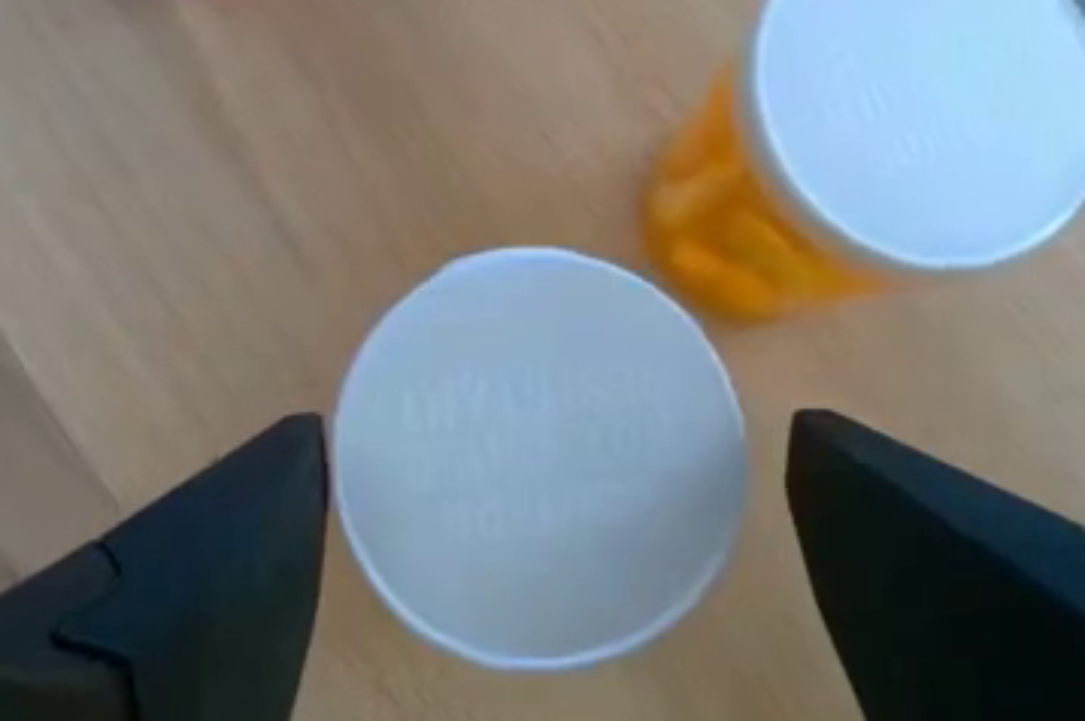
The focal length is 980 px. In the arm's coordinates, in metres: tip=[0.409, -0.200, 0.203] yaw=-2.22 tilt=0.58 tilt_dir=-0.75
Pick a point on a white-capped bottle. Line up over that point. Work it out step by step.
White-capped bottle: pixel (534, 455)
Where the gripper would land: (573, 453)
Offset right in the image: about -0.004 m
Offset up in the image: about -0.001 m
Image right, in the arm's axes = (cos(yaw), sin(yaw)) = (cos(-2.22), sin(-2.22)) = (-0.605, -0.797)
Image up, in the arm's axes = (-sin(yaw), cos(yaw)) = (0.797, -0.605)
Move = offset right * image right + offset up * image up = -0.004 * (-0.605, -0.797) + (-0.001) * (0.797, -0.605) = (0.002, 0.004) m
Goal = tip + move = (0.409, -0.200) + (0.002, 0.004) = (0.411, -0.196) m
Distance to move = sqrt(0.002^2 + 0.004^2) = 0.004 m
Lined up to begin with (within 0.02 m)? 0.004 < 0.02, so yes
